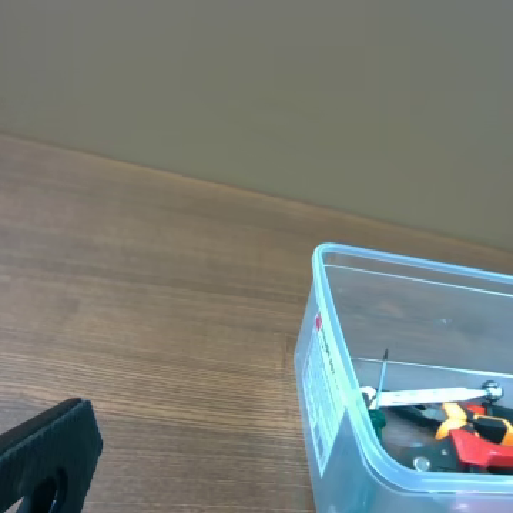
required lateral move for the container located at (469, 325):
right
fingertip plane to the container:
9.8in
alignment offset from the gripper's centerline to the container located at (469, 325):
right by 4.9in / down by 5.7in
